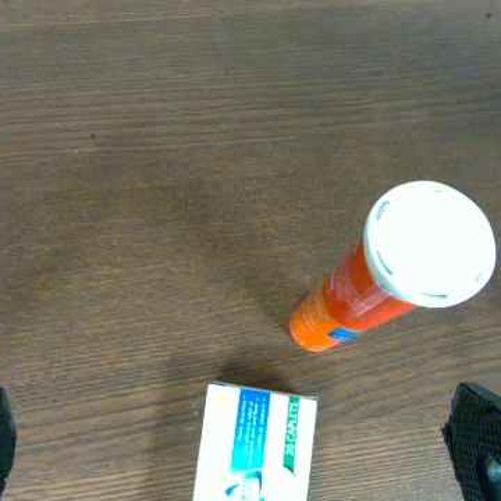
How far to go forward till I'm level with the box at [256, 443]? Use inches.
2.8
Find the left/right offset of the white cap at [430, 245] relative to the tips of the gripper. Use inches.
right by 2.0
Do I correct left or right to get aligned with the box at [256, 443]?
right
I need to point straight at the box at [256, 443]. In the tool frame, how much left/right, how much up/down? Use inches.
right by 0.4, down by 3.6
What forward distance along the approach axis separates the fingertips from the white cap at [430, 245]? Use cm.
3.5
